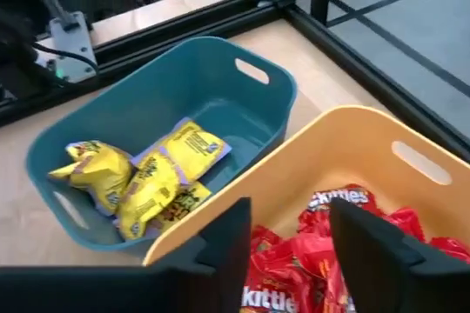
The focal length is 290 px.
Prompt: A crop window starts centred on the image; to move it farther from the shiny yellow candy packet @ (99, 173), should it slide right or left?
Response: right

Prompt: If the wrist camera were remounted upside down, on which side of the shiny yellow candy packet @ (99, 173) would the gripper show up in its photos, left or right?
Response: left

